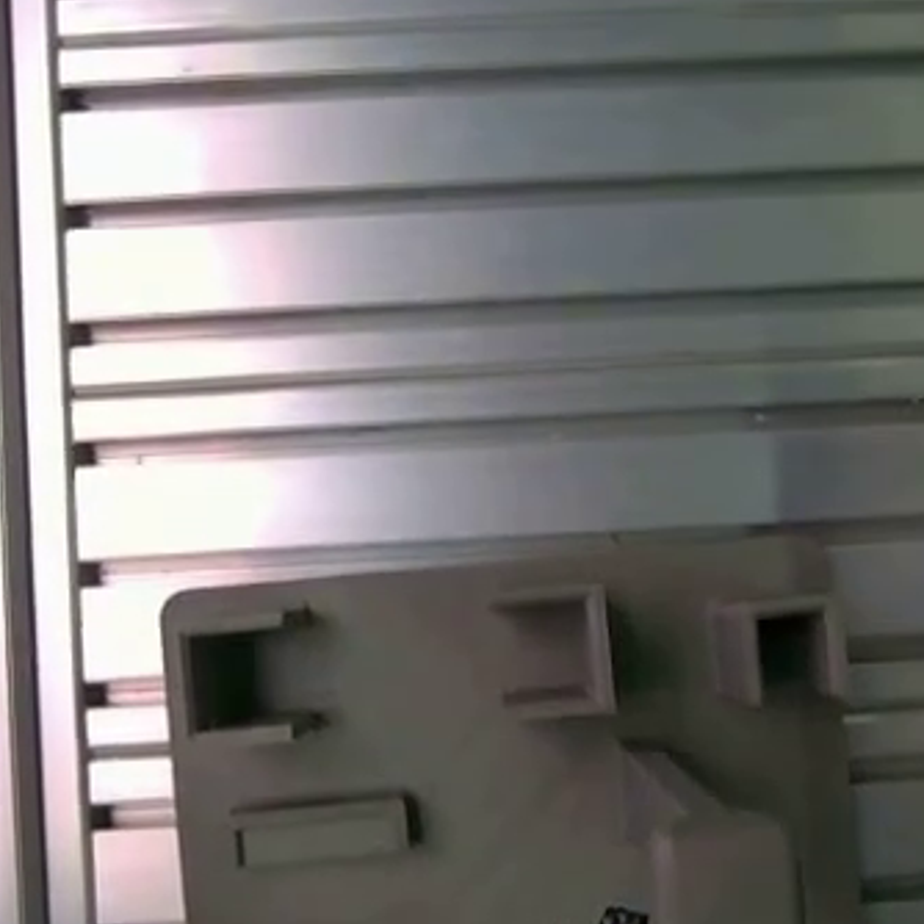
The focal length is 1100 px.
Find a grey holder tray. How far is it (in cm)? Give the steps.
Pixel: (466, 803)
Endpoints: (183, 846), (850, 791)
Span in pixels = sqrt((850 - 183)^2 + (846 - 791)^2) = 669 px
Physical span: about 21.6 cm
Depth = focal length * physical span / span in pixels = 1100 * 21.6 / 669 = 35.5 cm
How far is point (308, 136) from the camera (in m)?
0.365
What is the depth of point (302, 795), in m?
0.351
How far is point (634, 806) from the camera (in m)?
0.322
